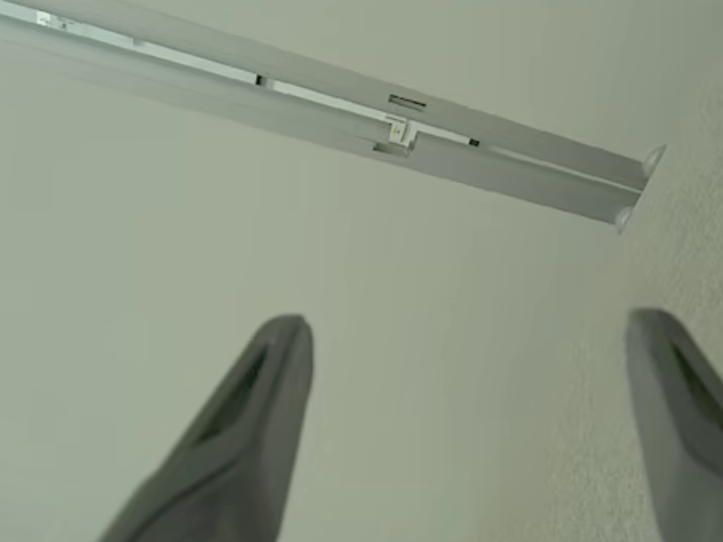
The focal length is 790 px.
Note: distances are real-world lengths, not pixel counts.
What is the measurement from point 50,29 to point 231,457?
0.761 metres

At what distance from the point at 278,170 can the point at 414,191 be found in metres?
0.140

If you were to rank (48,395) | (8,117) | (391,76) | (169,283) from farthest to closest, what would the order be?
(48,395), (169,283), (8,117), (391,76)

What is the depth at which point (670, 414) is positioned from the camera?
0.287 feet

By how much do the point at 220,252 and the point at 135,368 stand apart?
0.667 feet

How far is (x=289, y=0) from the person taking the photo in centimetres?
72.4

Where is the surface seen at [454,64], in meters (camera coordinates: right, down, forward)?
(0.089, -0.193, 0.738)

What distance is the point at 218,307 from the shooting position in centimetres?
91.6

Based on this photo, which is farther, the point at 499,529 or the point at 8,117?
the point at 8,117

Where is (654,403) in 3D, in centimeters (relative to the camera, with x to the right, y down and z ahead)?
(3.6, 1.6, 9.3)

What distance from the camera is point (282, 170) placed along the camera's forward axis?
816 mm

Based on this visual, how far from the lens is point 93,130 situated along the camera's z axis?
0.814m

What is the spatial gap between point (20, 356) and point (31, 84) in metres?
0.349

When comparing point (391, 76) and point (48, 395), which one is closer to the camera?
point (391, 76)

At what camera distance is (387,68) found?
747 mm

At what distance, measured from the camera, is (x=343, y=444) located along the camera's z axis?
1.014 meters

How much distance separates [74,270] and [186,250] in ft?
0.433

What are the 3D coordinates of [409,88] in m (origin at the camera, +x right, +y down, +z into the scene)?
(0.048, -0.174, 0.755)

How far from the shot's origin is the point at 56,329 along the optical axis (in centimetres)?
95.5

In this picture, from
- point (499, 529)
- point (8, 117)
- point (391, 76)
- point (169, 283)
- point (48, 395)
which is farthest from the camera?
point (48, 395)

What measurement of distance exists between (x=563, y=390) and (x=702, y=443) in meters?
0.399

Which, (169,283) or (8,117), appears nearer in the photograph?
(8,117)

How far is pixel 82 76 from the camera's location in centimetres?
77.8
